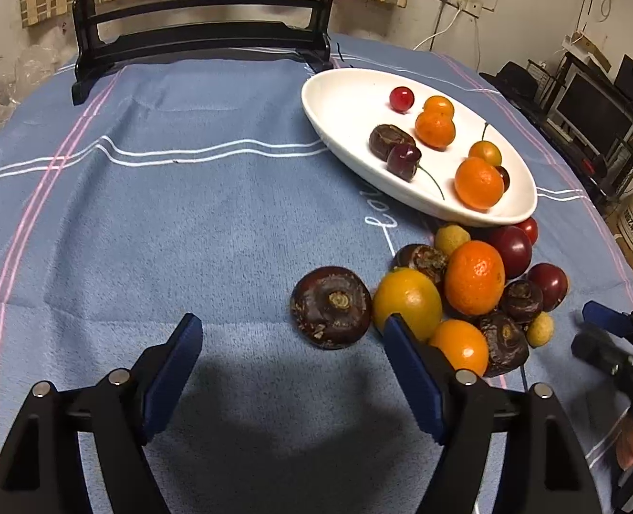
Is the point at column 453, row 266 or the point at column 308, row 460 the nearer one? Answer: The point at column 308, row 460
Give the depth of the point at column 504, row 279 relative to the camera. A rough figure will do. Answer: About 15cm
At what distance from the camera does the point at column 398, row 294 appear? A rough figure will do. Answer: About 13cm
